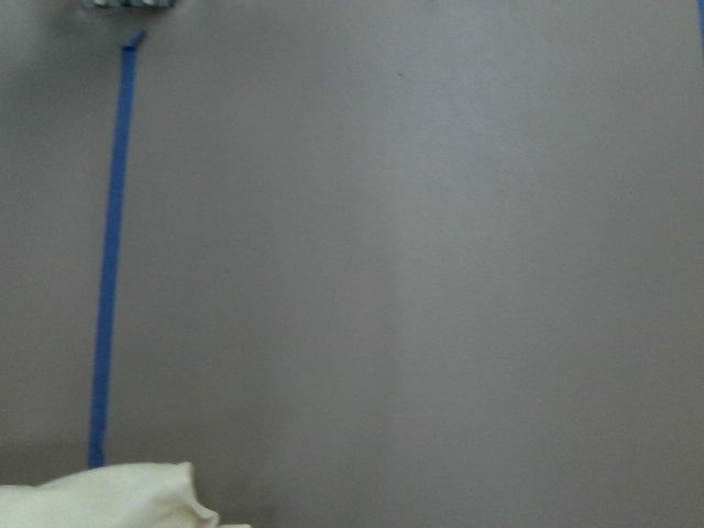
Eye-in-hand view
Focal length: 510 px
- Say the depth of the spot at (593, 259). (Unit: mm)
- 331 mm
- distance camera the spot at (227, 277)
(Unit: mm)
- 328 mm
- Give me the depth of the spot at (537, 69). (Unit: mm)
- 352 mm
